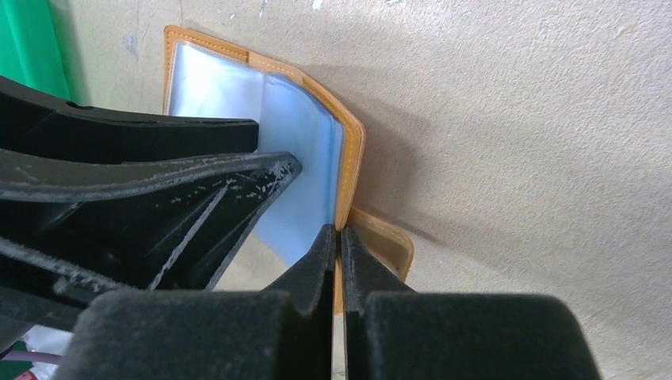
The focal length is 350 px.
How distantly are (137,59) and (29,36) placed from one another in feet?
0.297

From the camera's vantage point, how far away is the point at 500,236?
0.142m

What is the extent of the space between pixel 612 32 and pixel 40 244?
7.16 inches

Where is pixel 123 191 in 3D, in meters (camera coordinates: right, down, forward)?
(-0.070, -0.001, 0.108)

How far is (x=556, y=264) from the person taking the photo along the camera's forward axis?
0.135 meters

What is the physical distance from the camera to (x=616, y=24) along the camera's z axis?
0.338 feet

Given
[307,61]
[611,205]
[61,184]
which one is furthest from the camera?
[307,61]

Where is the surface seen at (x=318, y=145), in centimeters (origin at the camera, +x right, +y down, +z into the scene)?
(-1.1, -2.2, 15.0)

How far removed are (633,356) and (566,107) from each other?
10.0 cm

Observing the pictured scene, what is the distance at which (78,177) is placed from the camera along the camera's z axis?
99 millimetres

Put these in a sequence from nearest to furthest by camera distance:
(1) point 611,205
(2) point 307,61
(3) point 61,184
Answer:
(3) point 61,184 < (1) point 611,205 < (2) point 307,61

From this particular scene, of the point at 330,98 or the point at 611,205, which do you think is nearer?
the point at 611,205

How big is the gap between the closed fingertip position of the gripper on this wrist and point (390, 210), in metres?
0.030

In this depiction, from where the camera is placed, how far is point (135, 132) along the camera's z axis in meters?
0.144

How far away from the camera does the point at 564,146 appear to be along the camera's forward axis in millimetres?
120

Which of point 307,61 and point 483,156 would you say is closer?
point 483,156

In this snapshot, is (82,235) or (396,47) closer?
(82,235)

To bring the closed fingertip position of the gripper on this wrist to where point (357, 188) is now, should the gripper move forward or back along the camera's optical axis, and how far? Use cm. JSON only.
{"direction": "forward", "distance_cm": 2.1}

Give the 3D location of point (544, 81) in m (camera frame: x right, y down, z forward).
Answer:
(0.069, -0.039, 0.117)

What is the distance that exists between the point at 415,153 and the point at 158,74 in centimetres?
17.9

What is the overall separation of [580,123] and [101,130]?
17.9 cm

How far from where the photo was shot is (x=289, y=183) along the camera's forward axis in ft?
0.519

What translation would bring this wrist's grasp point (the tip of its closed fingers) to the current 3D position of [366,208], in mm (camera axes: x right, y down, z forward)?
(14, -9, 23)

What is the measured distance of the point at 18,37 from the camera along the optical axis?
0.776ft

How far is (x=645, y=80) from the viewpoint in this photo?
0.341 ft

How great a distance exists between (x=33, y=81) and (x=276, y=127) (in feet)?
0.714

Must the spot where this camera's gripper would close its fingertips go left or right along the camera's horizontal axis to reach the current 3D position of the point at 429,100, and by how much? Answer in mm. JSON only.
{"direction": "right", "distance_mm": 37}
